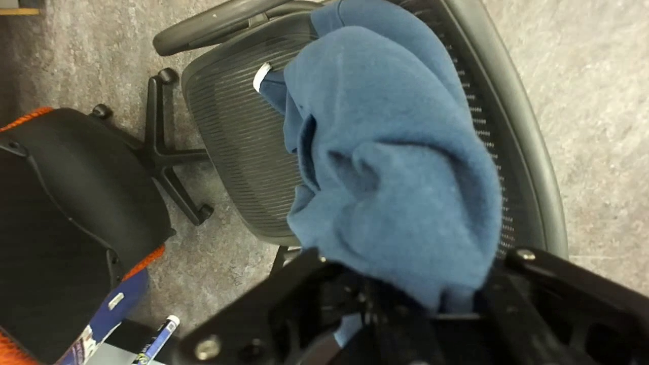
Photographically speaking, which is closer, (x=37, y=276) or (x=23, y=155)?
(x=37, y=276)

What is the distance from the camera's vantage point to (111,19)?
1.300 meters

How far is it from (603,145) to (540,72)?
0.956ft

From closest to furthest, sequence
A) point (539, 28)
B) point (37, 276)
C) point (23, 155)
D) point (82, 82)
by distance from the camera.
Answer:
point (37, 276) < point (23, 155) < point (539, 28) < point (82, 82)

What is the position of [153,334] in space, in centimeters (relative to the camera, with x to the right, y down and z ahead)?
(-91.3, 80.3, 196.9)

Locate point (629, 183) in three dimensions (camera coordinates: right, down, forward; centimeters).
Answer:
(91.2, 0.2, 111.8)

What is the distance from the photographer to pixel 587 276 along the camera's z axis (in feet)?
0.375

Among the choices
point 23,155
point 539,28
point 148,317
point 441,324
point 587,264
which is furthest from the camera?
point 148,317

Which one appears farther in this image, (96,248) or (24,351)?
(96,248)

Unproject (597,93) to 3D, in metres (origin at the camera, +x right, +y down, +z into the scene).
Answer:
(0.747, -0.248, 1.024)

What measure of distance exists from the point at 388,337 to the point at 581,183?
1.316m

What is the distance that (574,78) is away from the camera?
102.1cm

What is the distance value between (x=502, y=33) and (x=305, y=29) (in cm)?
62.6

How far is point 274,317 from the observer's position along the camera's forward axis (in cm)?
9.7

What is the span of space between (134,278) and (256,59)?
139.7cm

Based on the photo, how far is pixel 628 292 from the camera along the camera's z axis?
106 millimetres

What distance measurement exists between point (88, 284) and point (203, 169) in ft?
2.385

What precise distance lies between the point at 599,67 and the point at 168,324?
206.8cm

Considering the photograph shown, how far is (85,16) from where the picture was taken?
1.319 meters

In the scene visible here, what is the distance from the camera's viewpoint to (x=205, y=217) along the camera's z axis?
1.567m

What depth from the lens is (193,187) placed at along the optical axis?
5.105ft

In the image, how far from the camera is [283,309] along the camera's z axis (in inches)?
3.96

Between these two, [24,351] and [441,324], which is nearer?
[441,324]
